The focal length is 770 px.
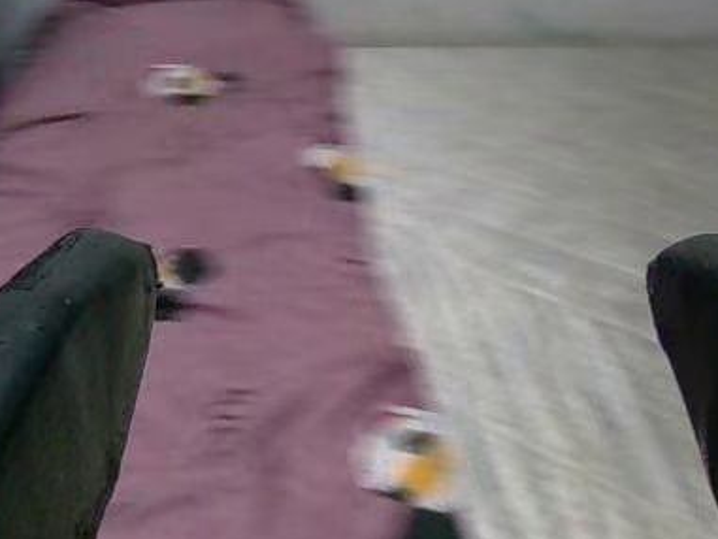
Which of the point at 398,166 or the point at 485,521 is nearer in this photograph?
the point at 485,521

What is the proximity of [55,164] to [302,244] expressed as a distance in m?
0.338

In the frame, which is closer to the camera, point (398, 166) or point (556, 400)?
point (556, 400)

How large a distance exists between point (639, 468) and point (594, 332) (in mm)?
157

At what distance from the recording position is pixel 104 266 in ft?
0.273

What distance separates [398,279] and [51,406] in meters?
0.718

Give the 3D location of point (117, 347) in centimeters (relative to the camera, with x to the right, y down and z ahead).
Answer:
(-2.7, 0.9, 8.7)

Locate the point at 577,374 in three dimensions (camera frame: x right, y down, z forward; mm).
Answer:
(190, 89, 678)

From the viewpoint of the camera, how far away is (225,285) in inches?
29.01

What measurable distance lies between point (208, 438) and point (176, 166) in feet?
1.399

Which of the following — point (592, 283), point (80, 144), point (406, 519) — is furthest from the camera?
point (80, 144)

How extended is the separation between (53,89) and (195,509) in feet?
2.366

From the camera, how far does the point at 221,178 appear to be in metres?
0.891

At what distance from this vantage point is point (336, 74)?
3.799ft

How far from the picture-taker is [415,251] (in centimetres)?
82.6

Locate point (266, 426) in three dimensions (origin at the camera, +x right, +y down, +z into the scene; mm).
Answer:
(-69, 117, 585)

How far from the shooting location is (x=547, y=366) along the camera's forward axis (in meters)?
0.684

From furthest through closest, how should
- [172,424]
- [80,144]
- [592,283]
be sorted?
[80,144]
[592,283]
[172,424]

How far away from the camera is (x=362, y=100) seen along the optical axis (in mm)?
1159

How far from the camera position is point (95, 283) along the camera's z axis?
3.14 inches

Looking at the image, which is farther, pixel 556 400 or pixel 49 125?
pixel 49 125

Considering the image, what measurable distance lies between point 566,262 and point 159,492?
18.91 inches

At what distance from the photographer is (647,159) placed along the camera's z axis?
3.360ft
